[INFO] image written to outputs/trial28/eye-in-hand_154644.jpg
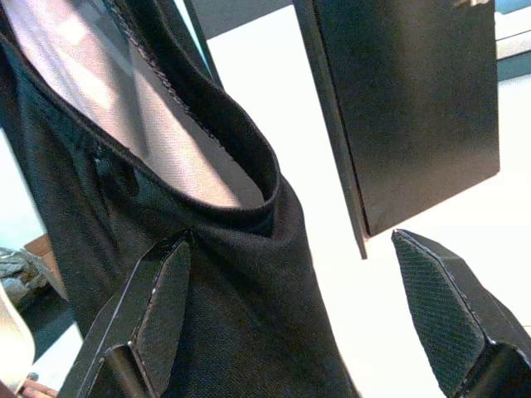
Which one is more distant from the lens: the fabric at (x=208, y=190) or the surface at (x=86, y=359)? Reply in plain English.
The fabric at (x=208, y=190) is more distant.
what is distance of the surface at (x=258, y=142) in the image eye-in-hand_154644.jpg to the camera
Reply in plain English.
Its depth is about 11.4 cm.
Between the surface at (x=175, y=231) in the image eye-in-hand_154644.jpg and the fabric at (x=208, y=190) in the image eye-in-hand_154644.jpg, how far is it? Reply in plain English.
Best guess: 2.0 cm.
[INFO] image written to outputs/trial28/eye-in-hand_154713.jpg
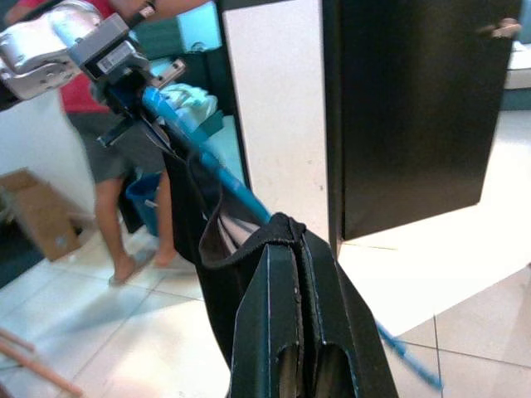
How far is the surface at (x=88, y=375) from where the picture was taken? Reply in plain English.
I'd estimate 107.7 cm.
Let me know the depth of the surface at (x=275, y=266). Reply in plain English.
Estimated at 8.1 cm.
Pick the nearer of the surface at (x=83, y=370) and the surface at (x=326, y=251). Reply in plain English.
The surface at (x=326, y=251) is closer to the camera.
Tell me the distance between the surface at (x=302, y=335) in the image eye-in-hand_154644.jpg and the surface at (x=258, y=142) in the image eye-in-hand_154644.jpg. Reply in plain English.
I'd say 7.7 cm.
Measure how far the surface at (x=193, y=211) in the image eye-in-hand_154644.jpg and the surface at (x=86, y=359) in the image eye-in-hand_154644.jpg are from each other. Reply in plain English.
About 4.7 cm apart.
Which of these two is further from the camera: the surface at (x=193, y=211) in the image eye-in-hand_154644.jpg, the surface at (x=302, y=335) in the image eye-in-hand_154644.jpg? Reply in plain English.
The surface at (x=302, y=335) in the image eye-in-hand_154644.jpg, by depth.
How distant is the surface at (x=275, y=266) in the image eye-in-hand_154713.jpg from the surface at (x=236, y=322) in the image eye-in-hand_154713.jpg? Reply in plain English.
It comes to 1.6 cm.
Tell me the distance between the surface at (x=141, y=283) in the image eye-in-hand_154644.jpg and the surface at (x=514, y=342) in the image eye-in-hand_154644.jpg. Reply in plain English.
Straight line: 8.0 cm.
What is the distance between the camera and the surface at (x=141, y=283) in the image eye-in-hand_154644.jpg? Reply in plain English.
Maybe 8.1 cm.
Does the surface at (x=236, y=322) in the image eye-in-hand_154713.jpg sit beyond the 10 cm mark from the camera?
No
